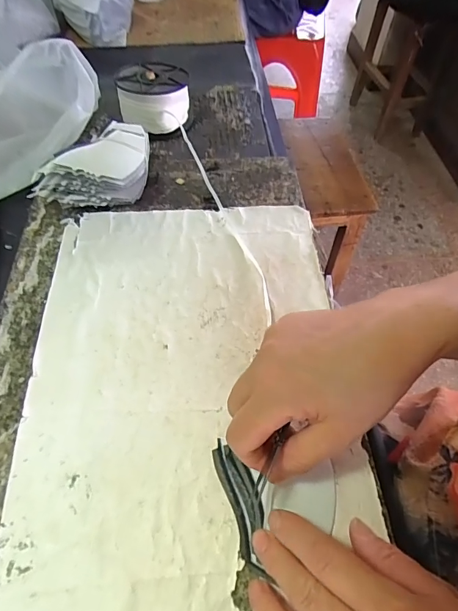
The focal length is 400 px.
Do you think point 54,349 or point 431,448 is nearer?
point 54,349

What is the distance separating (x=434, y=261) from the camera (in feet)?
4.655

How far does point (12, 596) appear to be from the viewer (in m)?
0.238

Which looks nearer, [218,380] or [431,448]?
[218,380]

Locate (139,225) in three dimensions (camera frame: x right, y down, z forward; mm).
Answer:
(-94, -85, 424)

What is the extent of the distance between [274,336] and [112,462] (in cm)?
14.9

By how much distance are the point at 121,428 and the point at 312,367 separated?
0.518ft

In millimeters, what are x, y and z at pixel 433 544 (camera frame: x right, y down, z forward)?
(167, 194, 327)

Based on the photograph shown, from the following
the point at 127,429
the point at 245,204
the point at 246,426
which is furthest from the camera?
the point at 245,204

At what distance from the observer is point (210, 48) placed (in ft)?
2.372

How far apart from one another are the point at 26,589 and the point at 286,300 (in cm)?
27.7

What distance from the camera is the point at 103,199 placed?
420mm

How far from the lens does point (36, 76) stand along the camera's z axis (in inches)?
17.81

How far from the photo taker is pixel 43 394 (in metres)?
0.310

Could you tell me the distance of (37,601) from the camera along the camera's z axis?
23.8cm

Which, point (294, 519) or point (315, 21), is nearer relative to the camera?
point (294, 519)

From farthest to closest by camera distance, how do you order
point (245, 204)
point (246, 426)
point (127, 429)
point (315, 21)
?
point (315, 21) > point (245, 204) > point (127, 429) > point (246, 426)

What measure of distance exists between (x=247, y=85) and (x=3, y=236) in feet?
1.336

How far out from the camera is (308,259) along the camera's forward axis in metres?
0.397

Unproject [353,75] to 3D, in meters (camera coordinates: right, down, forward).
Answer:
(0.711, -1.309, 2.286)

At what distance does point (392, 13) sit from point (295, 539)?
2.107m

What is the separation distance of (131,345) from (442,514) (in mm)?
293

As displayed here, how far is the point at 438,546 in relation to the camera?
0.323 metres
